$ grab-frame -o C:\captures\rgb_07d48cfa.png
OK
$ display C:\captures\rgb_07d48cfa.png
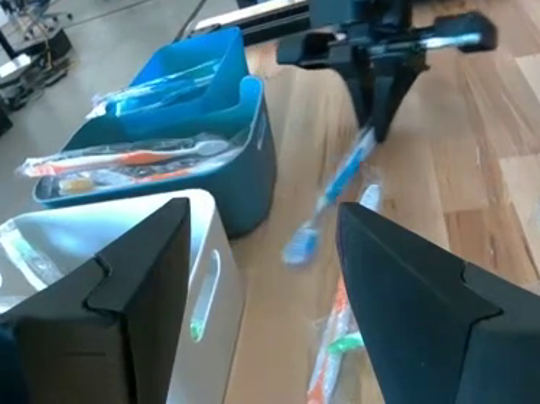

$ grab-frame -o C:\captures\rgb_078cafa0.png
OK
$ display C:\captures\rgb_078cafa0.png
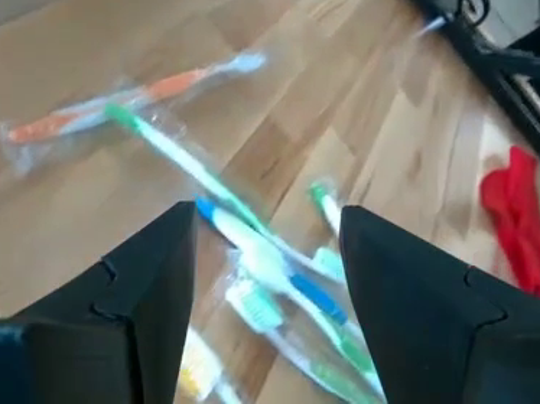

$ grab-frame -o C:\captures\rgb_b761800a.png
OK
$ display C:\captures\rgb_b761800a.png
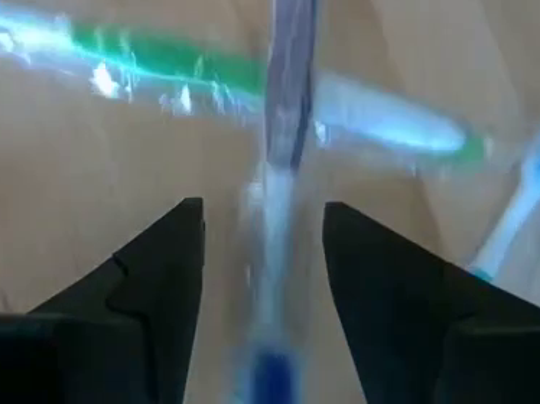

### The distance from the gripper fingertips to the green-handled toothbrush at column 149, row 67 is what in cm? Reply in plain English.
The distance separating the green-handled toothbrush at column 149, row 67 from the fingertips is 4.9cm.

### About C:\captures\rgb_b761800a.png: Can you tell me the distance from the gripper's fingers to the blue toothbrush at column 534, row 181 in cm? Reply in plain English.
The straight-line distance between the gripper tips and the blue toothbrush at column 534, row 181 is 10.1cm.

